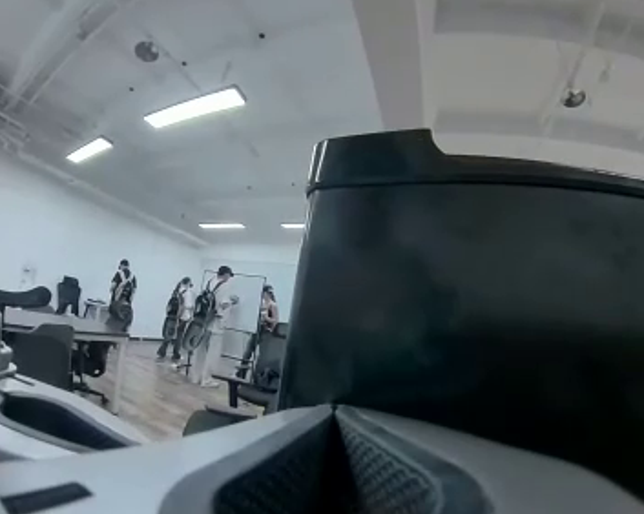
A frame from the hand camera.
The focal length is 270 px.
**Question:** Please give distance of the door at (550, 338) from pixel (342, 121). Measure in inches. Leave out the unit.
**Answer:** 158.7

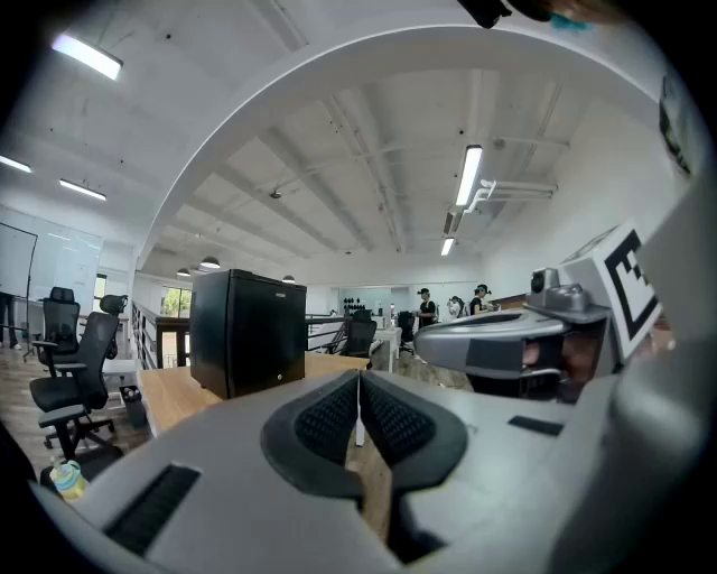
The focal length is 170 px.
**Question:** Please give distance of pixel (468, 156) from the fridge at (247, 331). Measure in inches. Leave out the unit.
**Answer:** 105.8

